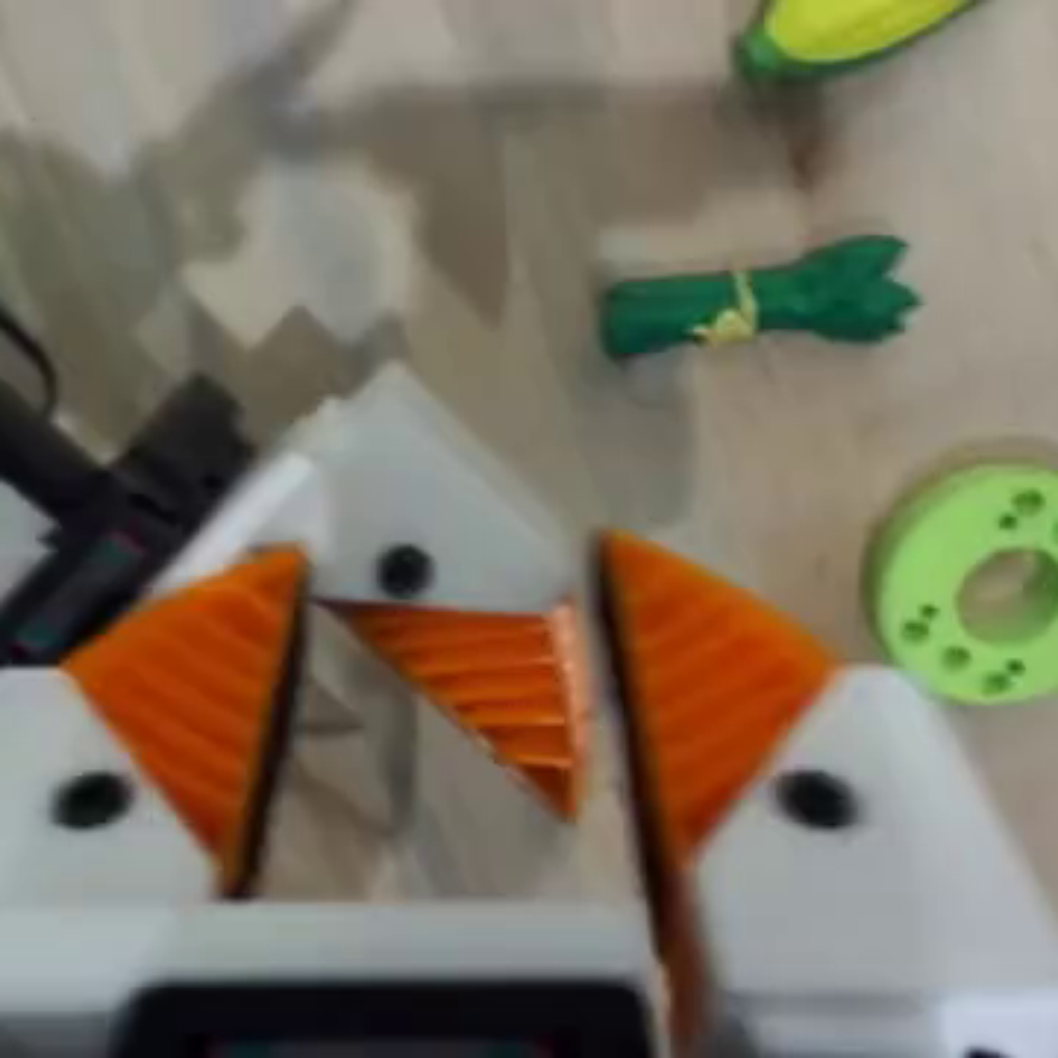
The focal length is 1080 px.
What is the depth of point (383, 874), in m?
0.44
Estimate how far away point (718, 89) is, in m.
0.34
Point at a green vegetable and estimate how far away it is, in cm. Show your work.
Position in the image: (765, 304)
Edge pixels: (601, 307), (909, 286)
Span in the image = √((909 − 601)² + (307 − 286)²) = 309 px
Actual span ≈ 9.5 cm
Depth = focal length × actual span ÷ span in the image = 1080 × 9.5 ÷ 309 = 33.2 cm
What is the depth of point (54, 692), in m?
0.14
